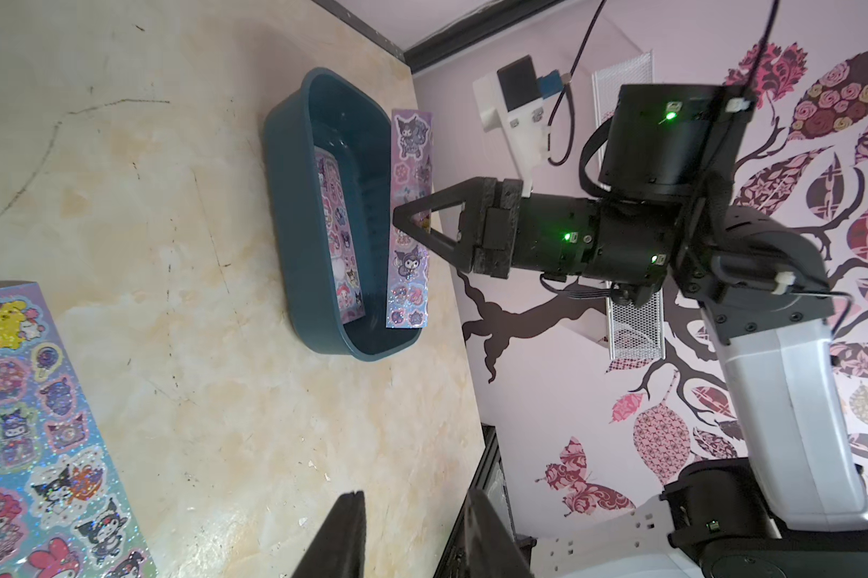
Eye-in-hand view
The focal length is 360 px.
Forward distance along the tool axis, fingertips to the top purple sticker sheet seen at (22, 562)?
3.6 cm
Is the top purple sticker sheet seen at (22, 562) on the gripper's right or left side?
Left
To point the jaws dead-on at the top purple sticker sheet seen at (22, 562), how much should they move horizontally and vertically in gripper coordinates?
Left 17.7 cm, down 8.4 cm
